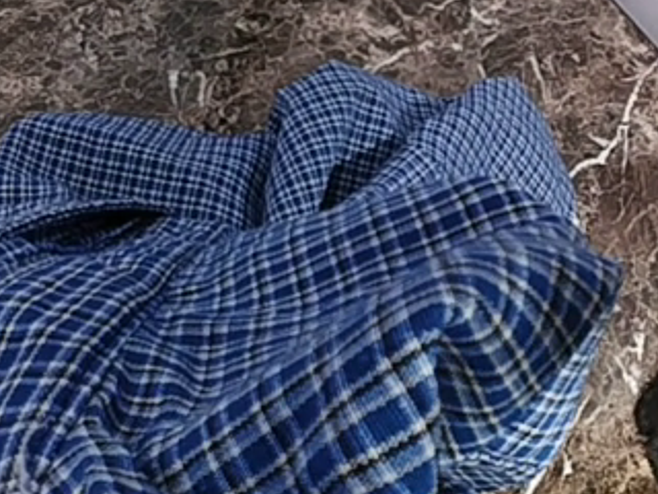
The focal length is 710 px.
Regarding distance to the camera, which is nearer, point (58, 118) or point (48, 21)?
point (58, 118)

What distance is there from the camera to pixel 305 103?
340mm

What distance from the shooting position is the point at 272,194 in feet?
1.028

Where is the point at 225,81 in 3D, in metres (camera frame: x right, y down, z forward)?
(-0.062, -0.097, 0.406)

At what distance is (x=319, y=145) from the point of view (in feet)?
1.090

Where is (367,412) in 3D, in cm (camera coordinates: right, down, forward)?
(0.6, 2.7, 11.2)

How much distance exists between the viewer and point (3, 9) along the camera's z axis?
1.226ft

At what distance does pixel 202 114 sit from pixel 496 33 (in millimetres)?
237

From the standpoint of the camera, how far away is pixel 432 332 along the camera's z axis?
0.113 meters

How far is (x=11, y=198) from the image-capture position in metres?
0.263

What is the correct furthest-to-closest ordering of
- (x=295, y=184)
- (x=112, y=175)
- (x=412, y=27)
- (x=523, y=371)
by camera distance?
(x=412, y=27)
(x=295, y=184)
(x=112, y=175)
(x=523, y=371)

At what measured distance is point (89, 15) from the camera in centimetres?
39.2

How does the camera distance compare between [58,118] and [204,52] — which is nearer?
[58,118]

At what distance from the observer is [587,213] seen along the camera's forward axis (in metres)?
0.459

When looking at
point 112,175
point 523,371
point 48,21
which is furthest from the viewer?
point 48,21

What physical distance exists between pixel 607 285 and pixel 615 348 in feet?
1.110

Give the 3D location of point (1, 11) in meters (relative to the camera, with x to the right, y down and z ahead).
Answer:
(-0.197, -0.135, 0.373)

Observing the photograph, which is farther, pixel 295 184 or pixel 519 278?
pixel 295 184

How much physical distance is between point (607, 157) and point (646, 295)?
107 mm

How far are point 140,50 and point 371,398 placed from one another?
1.104 feet

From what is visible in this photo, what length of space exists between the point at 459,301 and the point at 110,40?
340 millimetres

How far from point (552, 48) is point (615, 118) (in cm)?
7.4

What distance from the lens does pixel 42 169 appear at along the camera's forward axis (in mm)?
276
